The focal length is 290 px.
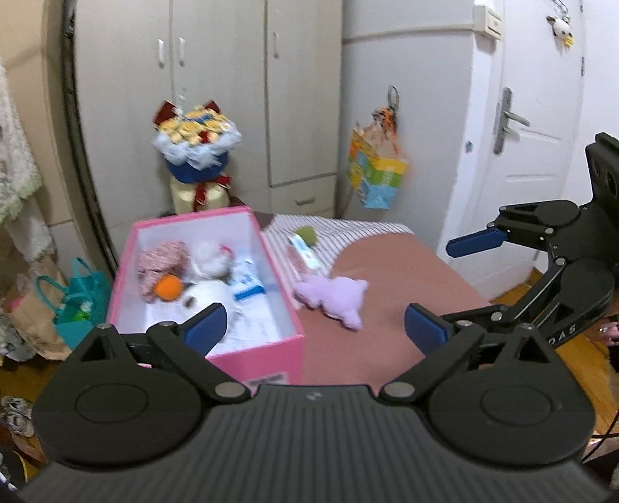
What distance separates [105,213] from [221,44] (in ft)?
2.47

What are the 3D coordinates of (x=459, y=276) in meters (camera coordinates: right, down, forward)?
(0.291, 0.076, 0.519)

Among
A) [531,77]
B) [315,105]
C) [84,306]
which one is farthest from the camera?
[315,105]

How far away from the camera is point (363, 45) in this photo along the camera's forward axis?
0.98m

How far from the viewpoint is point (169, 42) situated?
719 mm

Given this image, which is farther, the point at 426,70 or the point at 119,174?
the point at 119,174

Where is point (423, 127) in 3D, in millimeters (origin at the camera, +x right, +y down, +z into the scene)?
(353, -357, 828)

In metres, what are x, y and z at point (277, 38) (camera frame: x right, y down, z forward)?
(-0.134, -0.761, 0.900)

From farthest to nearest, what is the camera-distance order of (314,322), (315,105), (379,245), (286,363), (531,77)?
1. (315,105)
2. (531,77)
3. (379,245)
4. (314,322)
5. (286,363)

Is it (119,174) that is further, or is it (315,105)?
(315,105)

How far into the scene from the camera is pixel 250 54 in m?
0.89

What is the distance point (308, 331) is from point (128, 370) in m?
0.36

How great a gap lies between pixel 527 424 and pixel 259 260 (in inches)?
16.50

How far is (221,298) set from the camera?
14.20 inches

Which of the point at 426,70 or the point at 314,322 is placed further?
the point at 426,70

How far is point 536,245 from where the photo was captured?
177mm

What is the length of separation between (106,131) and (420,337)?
1074 mm

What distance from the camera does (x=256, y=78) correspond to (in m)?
0.95

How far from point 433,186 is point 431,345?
84.8cm

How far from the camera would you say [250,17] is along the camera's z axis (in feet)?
2.65

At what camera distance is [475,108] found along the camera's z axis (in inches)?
25.93

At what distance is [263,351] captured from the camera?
0.818 ft

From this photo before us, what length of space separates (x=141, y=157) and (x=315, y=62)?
77.3cm
